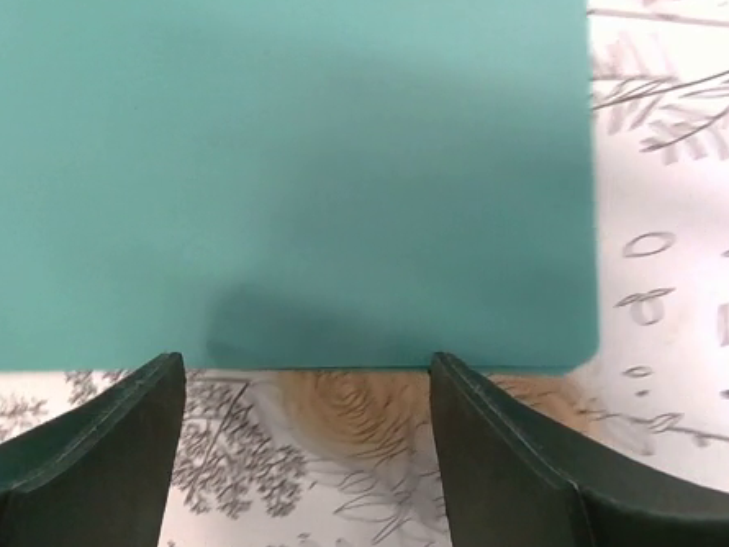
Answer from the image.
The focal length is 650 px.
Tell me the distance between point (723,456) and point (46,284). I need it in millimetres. 178 mm
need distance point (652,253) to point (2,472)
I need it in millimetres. 122 mm
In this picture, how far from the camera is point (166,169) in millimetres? 164 mm
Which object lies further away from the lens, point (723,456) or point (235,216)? point (235,216)
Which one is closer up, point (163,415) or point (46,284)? point (163,415)
